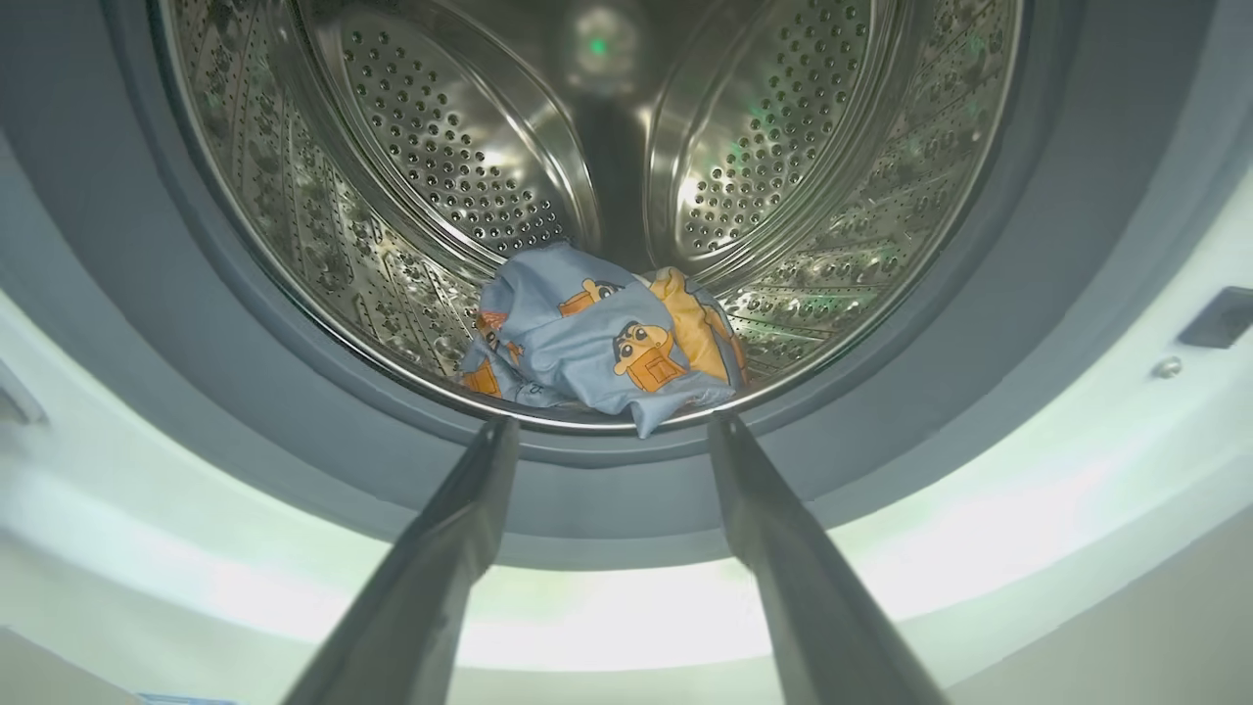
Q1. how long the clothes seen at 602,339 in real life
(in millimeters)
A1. Around 168 millimeters, longest side.

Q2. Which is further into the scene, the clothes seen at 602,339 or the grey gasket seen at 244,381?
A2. The clothes is further.

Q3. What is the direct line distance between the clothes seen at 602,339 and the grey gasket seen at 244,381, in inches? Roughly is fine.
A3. roughly 7 inches

